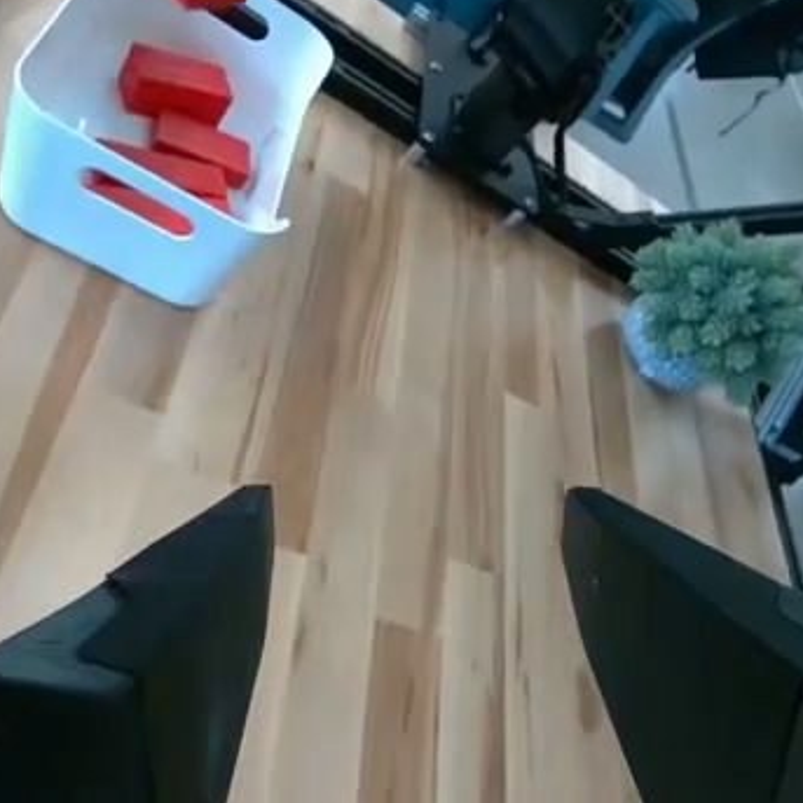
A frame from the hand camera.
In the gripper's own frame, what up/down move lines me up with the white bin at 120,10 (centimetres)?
up by 11.7
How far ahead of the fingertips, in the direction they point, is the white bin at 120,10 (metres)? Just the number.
0.402
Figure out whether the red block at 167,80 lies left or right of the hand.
left
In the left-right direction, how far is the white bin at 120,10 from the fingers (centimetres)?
left by 15.6
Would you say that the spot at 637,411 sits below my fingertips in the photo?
no
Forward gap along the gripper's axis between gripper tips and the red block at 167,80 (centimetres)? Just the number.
39.1
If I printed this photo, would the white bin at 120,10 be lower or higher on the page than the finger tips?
higher
